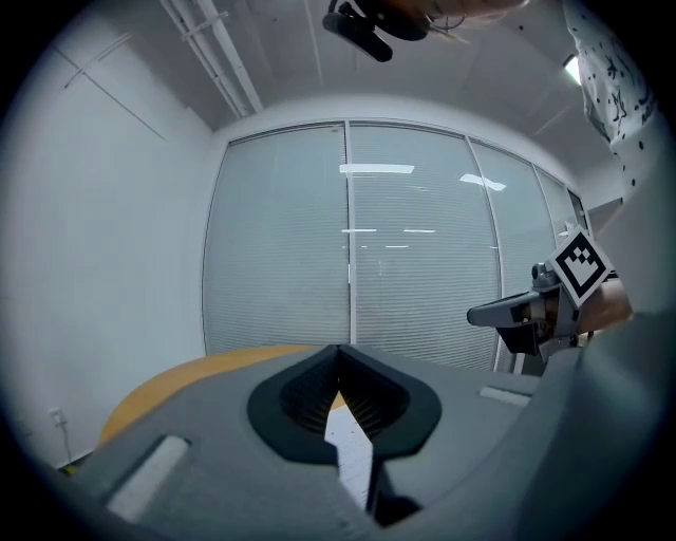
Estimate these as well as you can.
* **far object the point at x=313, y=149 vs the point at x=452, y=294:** the point at x=313, y=149
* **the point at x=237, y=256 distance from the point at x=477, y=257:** 167.5 cm
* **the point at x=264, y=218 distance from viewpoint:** 100.8 cm
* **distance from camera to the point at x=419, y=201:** 96.2 cm
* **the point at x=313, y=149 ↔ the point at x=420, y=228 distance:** 99.3 cm
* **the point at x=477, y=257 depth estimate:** 89.8 cm
